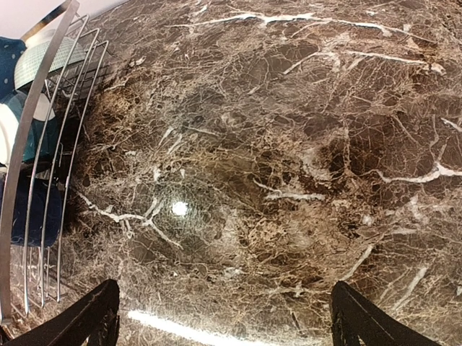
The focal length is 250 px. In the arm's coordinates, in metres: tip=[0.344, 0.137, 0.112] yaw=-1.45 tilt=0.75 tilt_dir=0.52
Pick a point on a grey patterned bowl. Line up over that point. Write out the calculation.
Grey patterned bowl: at (29, 61)
Going straight down, the gripper lands at: (269, 266)
Offset right in the picture ≈ -0.231 m
Offset up in the picture ≈ 0.202 m
Picture right, in the arm's axes = (cos(yaw), sin(yaw)) = (cos(-1.45), sin(-1.45)) = (0.121, -0.993)
Picture up, in the arm's axes = (-sin(yaw), cos(yaw)) = (0.993, 0.121)
Move = offset right × picture right + offset up × picture up = -0.231 × (0.121, -0.993) + 0.202 × (0.993, 0.121) = (0.173, 0.254) m
New position = tip + move = (0.344, 0.137) + (0.173, 0.254) = (0.517, 0.391) m
Distance to move = √(0.173² + 0.254²) = 0.307 m
Lined up already (within 0.02 m)? 0.307 ≥ 0.02, so no
